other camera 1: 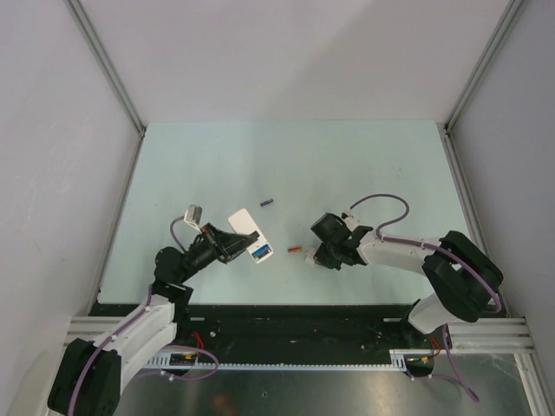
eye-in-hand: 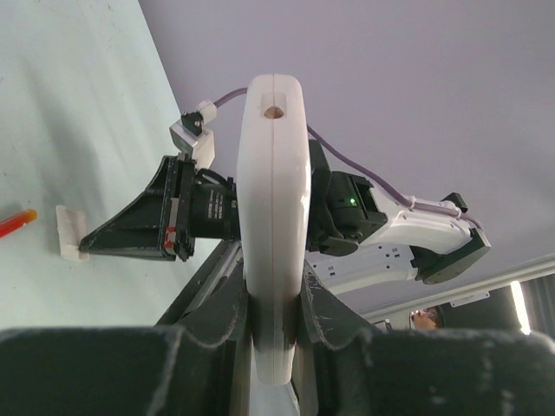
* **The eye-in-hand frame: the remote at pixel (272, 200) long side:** 4.2 in.
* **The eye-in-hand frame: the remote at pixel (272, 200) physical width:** 0.7 in.
